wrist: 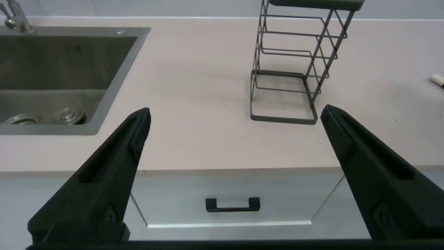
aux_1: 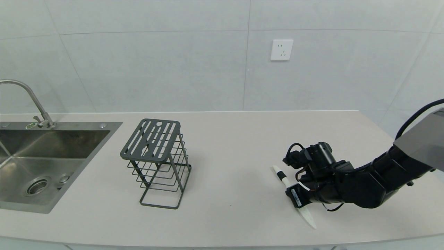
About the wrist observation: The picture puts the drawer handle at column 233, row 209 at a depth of 15.8 in.
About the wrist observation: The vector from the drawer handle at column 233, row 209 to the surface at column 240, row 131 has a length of 5.8 in.
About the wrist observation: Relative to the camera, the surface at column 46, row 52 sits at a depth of 24.4 in.
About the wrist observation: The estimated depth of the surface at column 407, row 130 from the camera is 14.7 in.
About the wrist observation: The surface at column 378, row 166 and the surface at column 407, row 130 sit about 15.1 in from each other.
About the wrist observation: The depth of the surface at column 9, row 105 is 25.3 in.
